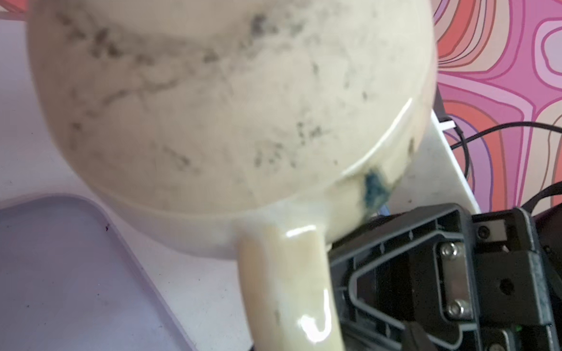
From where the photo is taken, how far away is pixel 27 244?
0.287 metres

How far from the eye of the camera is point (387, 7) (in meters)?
0.060

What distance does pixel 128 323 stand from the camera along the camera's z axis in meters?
0.284

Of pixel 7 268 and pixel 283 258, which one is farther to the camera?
pixel 7 268

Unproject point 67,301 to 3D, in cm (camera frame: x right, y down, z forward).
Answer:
(-15.3, 8.6, 27.6)

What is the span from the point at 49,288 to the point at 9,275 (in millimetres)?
25

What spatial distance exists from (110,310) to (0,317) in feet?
0.198

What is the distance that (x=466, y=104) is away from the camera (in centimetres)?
52.7

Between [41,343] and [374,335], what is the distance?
247mm

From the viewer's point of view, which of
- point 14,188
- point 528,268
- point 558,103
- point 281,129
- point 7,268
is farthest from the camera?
point 558,103

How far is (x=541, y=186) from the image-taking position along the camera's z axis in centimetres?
48.5

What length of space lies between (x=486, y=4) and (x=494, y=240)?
50.9cm

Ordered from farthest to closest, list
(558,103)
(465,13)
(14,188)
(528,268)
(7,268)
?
1. (465,13)
2. (558,103)
3. (14,188)
4. (7,268)
5. (528,268)

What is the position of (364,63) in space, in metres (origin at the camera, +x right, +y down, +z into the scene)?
(0.016, -0.020, 0.058)

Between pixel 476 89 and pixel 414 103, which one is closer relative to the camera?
pixel 414 103

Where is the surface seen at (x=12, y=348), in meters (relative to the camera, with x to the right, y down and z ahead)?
(-0.168, 0.103, 0.249)

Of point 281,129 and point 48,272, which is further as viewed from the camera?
point 48,272

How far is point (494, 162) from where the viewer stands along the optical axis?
52.1 centimetres

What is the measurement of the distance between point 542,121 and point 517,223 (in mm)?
481

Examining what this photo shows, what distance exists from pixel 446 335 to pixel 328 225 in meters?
0.088

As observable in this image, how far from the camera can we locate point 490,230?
133 millimetres

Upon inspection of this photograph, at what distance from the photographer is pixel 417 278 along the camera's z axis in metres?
0.128

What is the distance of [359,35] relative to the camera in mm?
58
